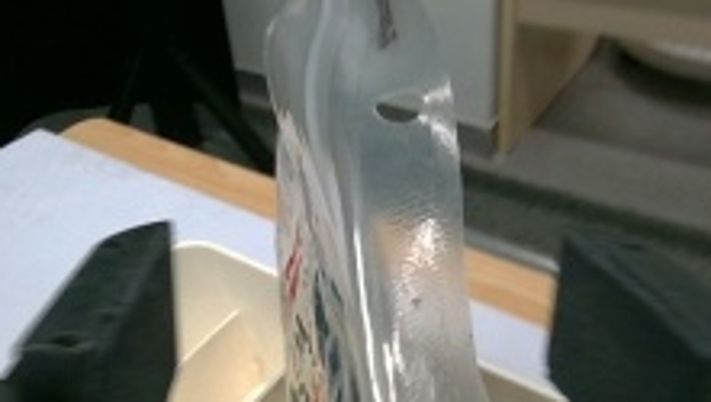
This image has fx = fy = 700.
At what distance from the camera does the surface at (x=258, y=233) appear? [meters] A rough figure will do. Answer: 0.5 meters.
Which lies at the greater depth: the surface at (x=603, y=175) or the surface at (x=413, y=110)? Answer: The surface at (x=603, y=175).
For the surface at (x=394, y=236) and the surface at (x=600, y=123), which is farther from the camera? Answer: The surface at (x=600, y=123).
Say the depth of the surface at (x=535, y=72). [meters] A rough figure will do. Answer: 1.6 meters.
Is the surface at (x=474, y=4) less than 2.4 meters out from the lens? Answer: Yep.
From the surface at (x=600, y=123), how far is the surface at (x=603, y=175)? [meters] A rough figure will do. Answer: 0.2 meters.
I'm wondering how far the surface at (x=413, y=110) is from the surface at (x=474, y=4). [meters] A rough figure will do. Answer: 1.4 meters.
